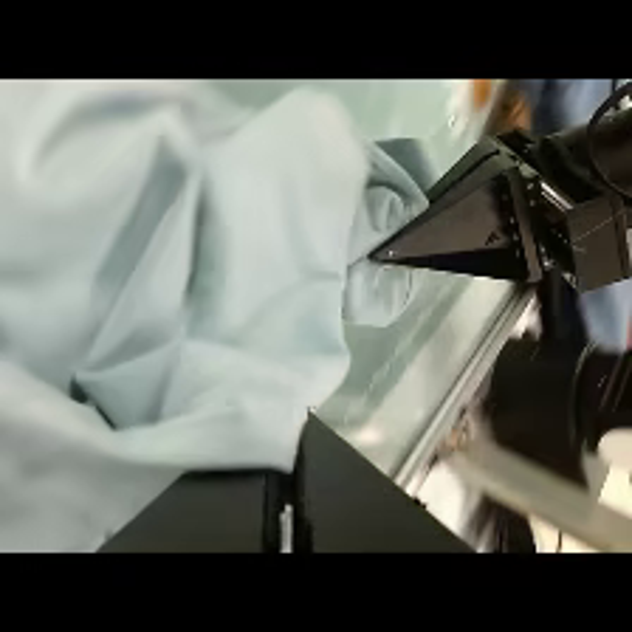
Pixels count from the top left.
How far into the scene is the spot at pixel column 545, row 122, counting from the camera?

The camera is 52.5cm from the spot at pixel column 545, row 122.

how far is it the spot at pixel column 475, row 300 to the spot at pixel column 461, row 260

They're about 25.2cm apart.

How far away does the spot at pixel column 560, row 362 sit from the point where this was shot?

Close to 52.3cm.

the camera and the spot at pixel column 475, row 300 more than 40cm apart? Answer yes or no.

Yes.

